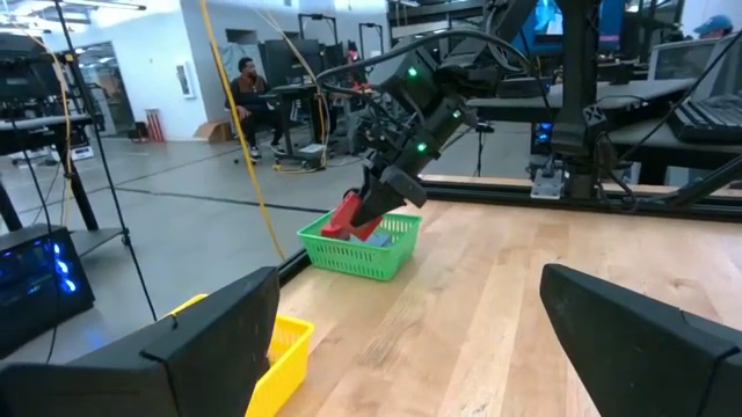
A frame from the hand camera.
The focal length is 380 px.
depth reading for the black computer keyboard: 31.1 in
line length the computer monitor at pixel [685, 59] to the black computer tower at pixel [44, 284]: 156.9 in
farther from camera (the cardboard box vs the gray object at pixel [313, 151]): The cardboard box
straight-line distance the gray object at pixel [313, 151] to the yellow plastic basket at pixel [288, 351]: 174.6 in
